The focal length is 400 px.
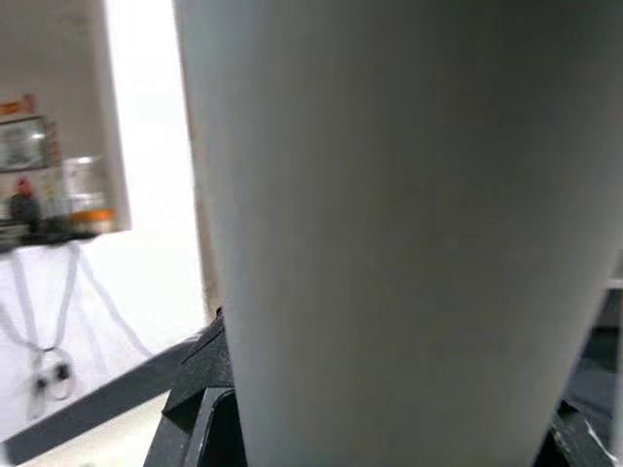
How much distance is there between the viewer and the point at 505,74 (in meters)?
0.037

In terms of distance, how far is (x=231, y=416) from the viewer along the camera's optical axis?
66 mm

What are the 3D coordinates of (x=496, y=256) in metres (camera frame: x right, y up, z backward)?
(0.021, -0.003, -0.042)

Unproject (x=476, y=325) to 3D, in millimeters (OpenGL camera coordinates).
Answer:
(20, -11, -46)

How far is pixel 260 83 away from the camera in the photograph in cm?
4.1

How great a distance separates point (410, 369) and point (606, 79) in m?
0.038

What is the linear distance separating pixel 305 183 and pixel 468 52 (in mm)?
20

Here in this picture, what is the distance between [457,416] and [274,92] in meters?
0.047

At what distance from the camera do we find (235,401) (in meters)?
0.066

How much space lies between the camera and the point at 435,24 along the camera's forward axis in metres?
0.035

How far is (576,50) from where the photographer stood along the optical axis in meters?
0.036

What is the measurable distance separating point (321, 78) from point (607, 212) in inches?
1.38

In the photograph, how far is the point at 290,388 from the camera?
54 mm

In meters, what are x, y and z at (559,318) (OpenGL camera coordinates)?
(0.031, -0.011, -0.047)

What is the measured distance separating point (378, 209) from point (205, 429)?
1.77 inches

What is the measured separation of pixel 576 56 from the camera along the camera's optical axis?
3.7cm

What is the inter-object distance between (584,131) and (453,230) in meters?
0.016

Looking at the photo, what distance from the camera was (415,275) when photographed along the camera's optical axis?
4.4cm
